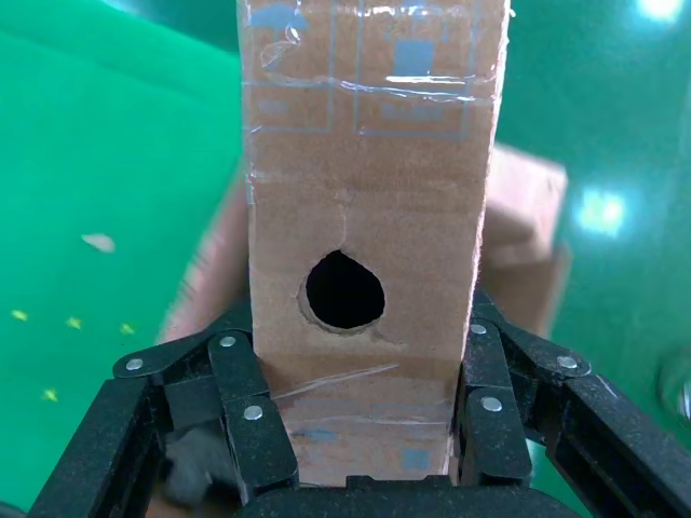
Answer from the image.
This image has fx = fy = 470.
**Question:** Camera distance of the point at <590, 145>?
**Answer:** 610 mm from the camera.

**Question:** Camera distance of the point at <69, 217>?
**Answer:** 525 mm from the camera.

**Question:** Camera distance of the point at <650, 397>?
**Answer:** 611 mm from the camera.

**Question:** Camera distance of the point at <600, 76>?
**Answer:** 610 mm from the camera.

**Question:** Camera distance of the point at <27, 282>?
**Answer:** 517 mm from the camera.

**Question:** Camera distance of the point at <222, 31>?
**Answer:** 557 mm from the camera.

